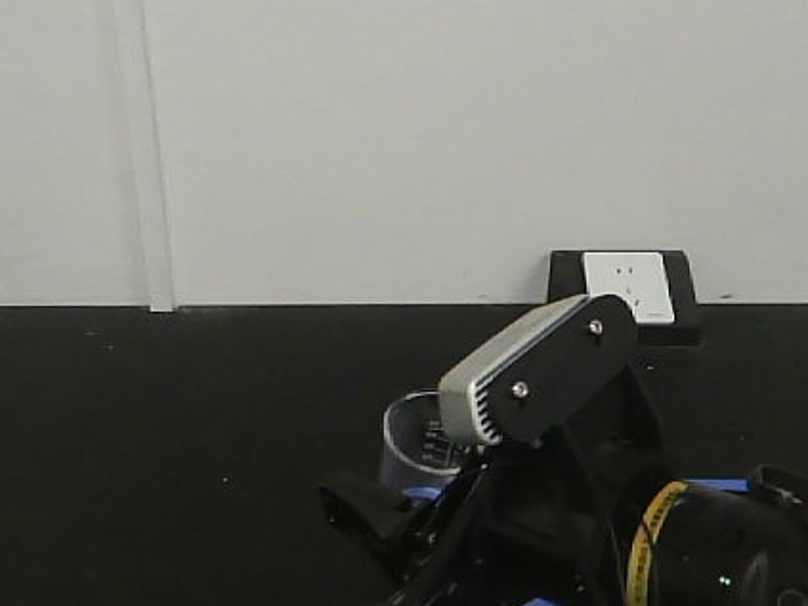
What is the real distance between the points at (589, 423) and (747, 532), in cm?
6.3
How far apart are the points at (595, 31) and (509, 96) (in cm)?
10.6
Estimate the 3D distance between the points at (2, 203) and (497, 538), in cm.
82.0
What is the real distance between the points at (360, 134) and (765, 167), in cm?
43.7
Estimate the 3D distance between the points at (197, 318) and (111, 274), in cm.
10.8
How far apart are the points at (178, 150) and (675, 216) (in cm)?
54.0
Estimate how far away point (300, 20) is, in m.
0.934
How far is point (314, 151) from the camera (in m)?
0.991
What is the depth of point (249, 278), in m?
1.059
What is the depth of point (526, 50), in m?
0.947
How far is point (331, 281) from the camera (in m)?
1.058
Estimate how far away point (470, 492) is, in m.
0.375
